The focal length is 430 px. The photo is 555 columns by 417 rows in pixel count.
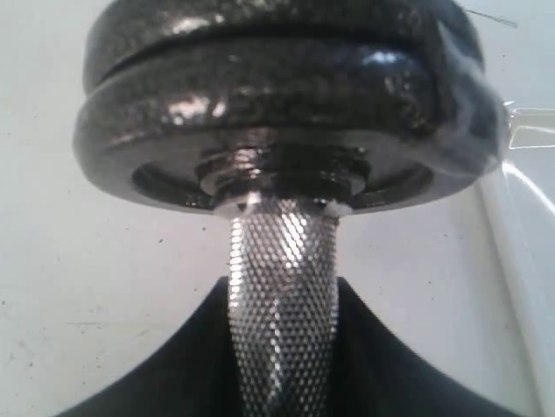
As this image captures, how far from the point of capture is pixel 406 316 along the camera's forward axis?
0.179 meters

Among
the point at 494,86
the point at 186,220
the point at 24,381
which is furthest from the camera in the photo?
the point at 494,86

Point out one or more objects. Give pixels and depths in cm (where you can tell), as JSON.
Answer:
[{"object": "inner disc", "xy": [261, 114]}, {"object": "dark collar", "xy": [277, 179]}, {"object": "black plate", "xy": [277, 25]}, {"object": "dumbbell bar", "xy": [282, 332], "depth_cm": 8.0}]

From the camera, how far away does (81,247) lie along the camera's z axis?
6.41 inches

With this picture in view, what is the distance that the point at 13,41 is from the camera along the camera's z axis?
0.642 feet

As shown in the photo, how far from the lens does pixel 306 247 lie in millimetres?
81

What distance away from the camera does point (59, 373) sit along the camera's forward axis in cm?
14.5

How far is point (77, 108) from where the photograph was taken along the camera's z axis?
0.610 ft

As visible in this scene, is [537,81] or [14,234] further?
[537,81]

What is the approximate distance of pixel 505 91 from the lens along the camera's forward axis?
24.4cm

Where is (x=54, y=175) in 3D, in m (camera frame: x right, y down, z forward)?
(-0.089, -0.013, 0.172)

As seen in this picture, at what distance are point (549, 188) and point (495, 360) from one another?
9.7 centimetres

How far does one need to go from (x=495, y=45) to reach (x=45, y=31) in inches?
9.75

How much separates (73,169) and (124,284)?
0.053m

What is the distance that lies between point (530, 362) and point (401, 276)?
0.203ft

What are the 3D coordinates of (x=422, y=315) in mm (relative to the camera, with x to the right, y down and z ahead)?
(60, 44, 181)

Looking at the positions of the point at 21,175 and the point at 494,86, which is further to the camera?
the point at 494,86

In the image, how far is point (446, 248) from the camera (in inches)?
7.73
